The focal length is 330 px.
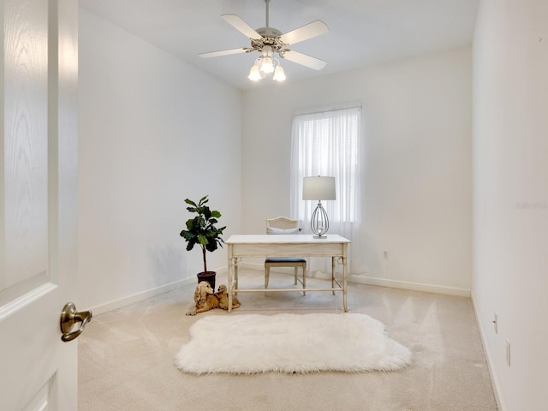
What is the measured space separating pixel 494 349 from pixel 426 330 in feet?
2.72

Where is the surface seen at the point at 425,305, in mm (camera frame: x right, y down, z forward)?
(1642, 1078, 3523)

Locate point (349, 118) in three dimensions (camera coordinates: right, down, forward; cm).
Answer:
(105, -120, 450)

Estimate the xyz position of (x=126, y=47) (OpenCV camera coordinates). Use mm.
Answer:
(-1586, -1697, 3502)

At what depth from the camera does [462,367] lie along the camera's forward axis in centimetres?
222

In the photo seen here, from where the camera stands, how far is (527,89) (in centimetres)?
131

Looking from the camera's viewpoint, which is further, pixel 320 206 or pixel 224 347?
pixel 320 206

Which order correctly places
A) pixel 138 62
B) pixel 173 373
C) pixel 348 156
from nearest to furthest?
1. pixel 173 373
2. pixel 138 62
3. pixel 348 156

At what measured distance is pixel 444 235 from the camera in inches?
155

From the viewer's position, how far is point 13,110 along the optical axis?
1.77 feet

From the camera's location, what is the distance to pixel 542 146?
113cm

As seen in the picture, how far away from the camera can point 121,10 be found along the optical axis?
3.12 meters

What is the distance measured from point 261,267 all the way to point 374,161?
2.41 meters

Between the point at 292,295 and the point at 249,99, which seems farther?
the point at 249,99

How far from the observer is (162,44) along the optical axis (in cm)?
382

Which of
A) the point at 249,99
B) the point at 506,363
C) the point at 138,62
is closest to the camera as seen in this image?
the point at 506,363

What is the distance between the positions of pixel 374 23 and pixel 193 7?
5.91 ft

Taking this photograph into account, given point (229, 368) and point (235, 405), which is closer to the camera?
point (235, 405)

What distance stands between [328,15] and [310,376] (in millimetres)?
3171

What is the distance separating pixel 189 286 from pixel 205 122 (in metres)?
2.28

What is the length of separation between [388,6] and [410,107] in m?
1.45

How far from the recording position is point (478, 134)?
10.2 ft

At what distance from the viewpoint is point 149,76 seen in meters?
3.79
